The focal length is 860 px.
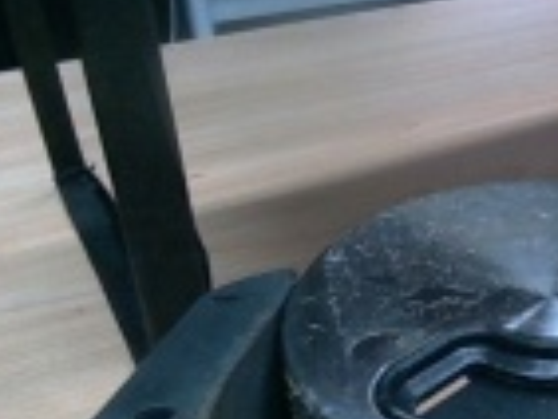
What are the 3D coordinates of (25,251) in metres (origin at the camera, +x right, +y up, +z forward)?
(-0.064, -0.012, 0.243)

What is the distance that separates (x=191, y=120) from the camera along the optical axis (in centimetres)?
30.9

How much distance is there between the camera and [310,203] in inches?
9.66

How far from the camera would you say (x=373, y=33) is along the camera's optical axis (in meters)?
0.378

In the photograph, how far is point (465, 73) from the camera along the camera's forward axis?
1.055ft

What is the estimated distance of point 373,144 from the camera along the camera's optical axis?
10.85 inches

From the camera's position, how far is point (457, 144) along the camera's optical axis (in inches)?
10.57

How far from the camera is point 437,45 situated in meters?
0.356

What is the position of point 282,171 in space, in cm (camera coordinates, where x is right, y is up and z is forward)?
(0.2, 1.1, 26.4)

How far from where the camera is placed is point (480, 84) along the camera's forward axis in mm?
309

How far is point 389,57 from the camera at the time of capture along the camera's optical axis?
1.140ft
